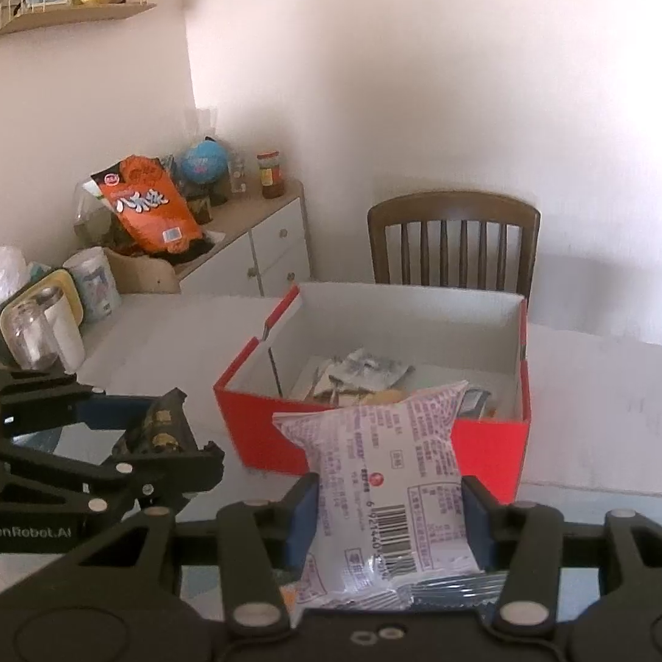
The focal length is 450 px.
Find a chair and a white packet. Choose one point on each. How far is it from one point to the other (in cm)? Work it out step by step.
Chair: at (455, 242), depth ≈ 120.2 cm
White packet: at (384, 473), depth ≈ 13.5 cm
Difference across the image ≈ 43.0 cm
Depth difference = 120.2 - 13.5 = 106.7 cm
Total distance = sqrt(difference across the image^2 + depth difference^2) = sqrt(43.0^2 + 106.7^2) = 115.0 cm
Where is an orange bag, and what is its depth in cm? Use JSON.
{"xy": [143, 204], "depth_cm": 73.7}
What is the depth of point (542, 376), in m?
0.545
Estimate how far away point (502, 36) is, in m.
0.856
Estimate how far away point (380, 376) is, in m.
0.501
